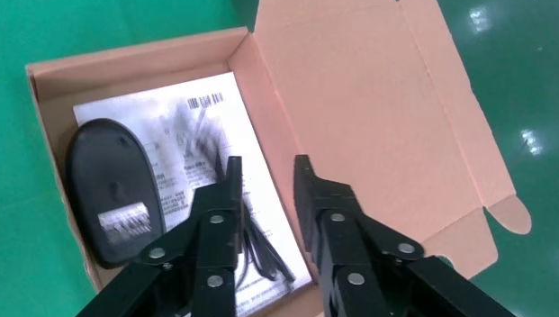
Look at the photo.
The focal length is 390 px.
How far away does the leaflet at (196, 121) sit from the point where this was shot?
=> Approx. 350 millimeters.
What's the depth to the spot at (16, 41)?
=> Approx. 298 millimeters.
Distance from the spot at (119, 162) to the spot at (132, 124)?
=> Approx. 40 millimeters.
Can you tell how far the mouse is from the camera?
=> Approx. 292 millimeters.
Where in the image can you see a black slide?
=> Black slide not found.
